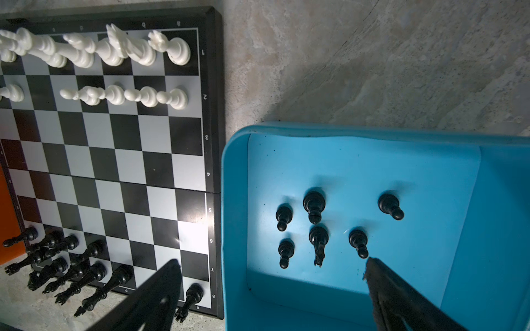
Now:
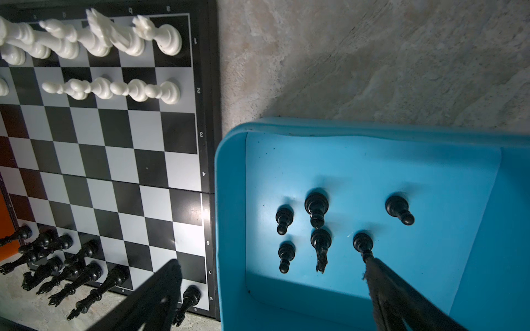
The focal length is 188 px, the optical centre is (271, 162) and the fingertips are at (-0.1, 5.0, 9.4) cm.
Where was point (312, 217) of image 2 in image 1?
[310, 213]
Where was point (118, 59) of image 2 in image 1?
[130, 68]
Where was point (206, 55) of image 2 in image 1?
[213, 65]
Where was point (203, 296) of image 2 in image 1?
[206, 294]
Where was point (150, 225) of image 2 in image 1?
[155, 225]
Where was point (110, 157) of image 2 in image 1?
[119, 159]
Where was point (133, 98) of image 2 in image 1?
[143, 104]
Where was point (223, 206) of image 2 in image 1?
[228, 202]
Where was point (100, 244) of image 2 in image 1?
[105, 244]
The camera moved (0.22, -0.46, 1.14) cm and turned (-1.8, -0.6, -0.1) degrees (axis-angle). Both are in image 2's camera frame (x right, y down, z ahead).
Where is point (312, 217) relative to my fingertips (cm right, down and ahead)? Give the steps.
Match in image 1: (310, 213)
Lens distortion: small
With the camera's turn undone = (310, 213) rotated by (1.8, 0.6, 0.1) degrees = (312, 207)
Parallax in y = 207 - 217 = -10 px
Pixels from centre = 207 - 162 = 45 px
Depth = (focal length * move down - pixels from centre * move ahead) / parallax = (188 * (-0.46) - 45 * 1.14) / (-10) = (-86.48 - 51.3) / (-10) = -137.78 / (-10) = 13.8 cm
Right of the camera ~ 3.0 cm
Down from the camera ~ 3.8 cm
Offset = (right, down, depth) - fingertips = (3.0, 3.8, 13.8) - (-0.1, 5.0, 9.4) = (3.1, -1.2, 4.4) cm
Between the fingers? no
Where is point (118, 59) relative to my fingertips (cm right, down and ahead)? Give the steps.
Match in image 1: (130, 68)
Lens distortion: small
With the camera's turn undone = (130, 68) rotated by (1.8, 0.6, 0.1) degrees = (131, 61)
Parallax in x = 131 - 118 = 13 px
Pixels from centre = 131 - 271 = -140 px
Depth = (focal length * move right - pixels from centre * move ahead) / parallax = (188 * 0.22 - (-140) * 1.14) / 13 = (41.36 - (-159.6)) / 13 = 200.96 / 13 = 15.5 cm
Right of the camera ~ -12.8 cm
Down from the camera ~ -8.1 cm
Offset = (right, down, depth) - fingertips = (-12.8, -8.1, 15.5) - (-0.1, 5.0, 9.4) = (-12.7, -13.1, 6.1) cm
Between the fingers? no
